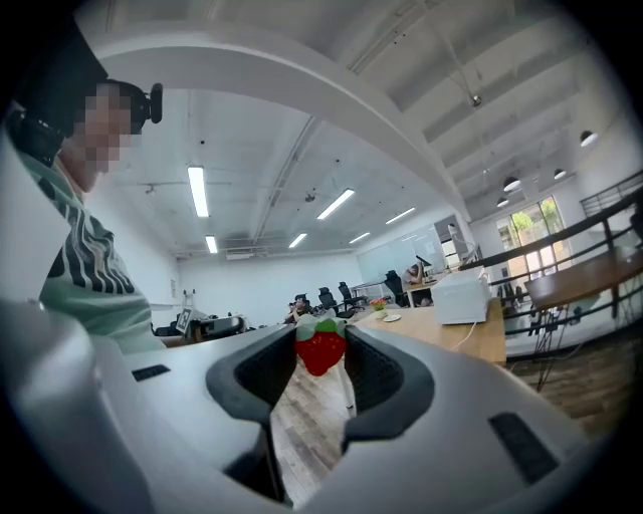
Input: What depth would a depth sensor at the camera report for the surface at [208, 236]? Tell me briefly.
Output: Maybe 3.06 m.
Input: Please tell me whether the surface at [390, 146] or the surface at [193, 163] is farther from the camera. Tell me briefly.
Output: the surface at [193, 163]
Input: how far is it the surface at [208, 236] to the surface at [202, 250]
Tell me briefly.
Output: My estimate is 1.74 m.
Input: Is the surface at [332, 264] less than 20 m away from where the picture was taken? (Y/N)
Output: Y.
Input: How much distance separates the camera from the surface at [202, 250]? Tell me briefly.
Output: The surface at [202, 250] sits about 4.23 m away.
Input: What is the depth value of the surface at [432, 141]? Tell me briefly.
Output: The surface at [432, 141] sits about 2.54 m away.
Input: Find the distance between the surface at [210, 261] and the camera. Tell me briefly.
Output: It's 4.84 m away.
